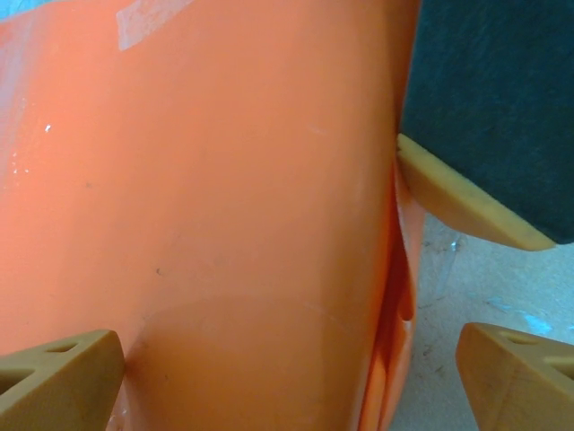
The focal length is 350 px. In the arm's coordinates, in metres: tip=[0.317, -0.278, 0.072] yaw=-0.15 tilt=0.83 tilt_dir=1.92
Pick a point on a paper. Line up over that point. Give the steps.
Paper: pixel (224, 206)
Where the gripper would land: (286, 340)
Gap right in the image ≈ -0.017 m
Gap up in the image ≈ 0.037 m
Image right, in the arm's axes = (cos(yaw), sin(yaw)) = (cos(-0.15), sin(-0.15)) = (0.989, -0.149)
Image up, in the arm's axes = (-sin(yaw), cos(yaw)) = (0.149, 0.989)
Move = gap right · image right + gap up · image up = -0.017 · (0.989, -0.149) + 0.037 · (0.149, 0.989) = (-0.011, 0.039) m
Goal = tip + move = (0.317, -0.278) + (-0.011, 0.039) = (0.306, -0.239) m
Length of the move = √((-0.011)² + 0.039²) = 0.041 m
Lined up before the move (within 0.02 m)? 0.041 ≥ 0.02, so no
